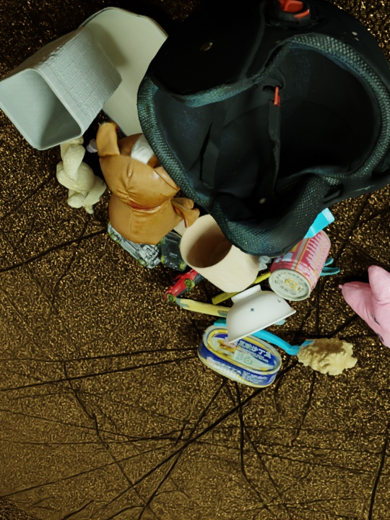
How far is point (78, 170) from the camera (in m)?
0.92
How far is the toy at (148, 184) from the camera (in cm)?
84.1
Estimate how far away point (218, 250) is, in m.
0.92
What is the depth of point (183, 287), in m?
1.07
